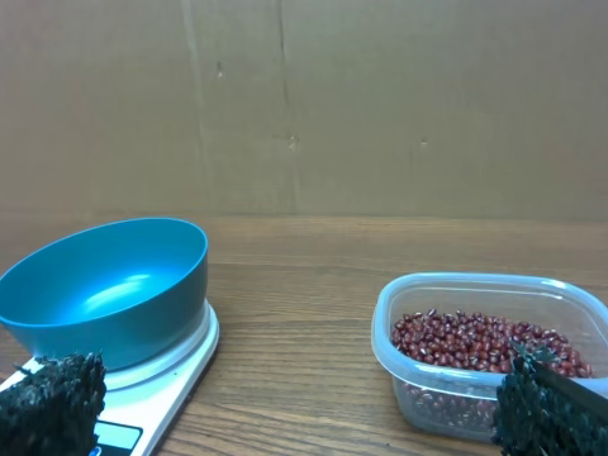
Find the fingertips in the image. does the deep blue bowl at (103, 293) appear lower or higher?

higher

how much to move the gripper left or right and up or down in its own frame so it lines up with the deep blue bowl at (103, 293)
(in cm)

20.2cm to the left / 15.6cm down

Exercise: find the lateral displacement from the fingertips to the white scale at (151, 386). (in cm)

12.1cm to the left

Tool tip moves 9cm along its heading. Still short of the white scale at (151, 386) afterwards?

yes

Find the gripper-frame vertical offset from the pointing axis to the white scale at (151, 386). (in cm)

17.3cm down

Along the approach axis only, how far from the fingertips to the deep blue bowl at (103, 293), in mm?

265mm

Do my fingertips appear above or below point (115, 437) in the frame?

above

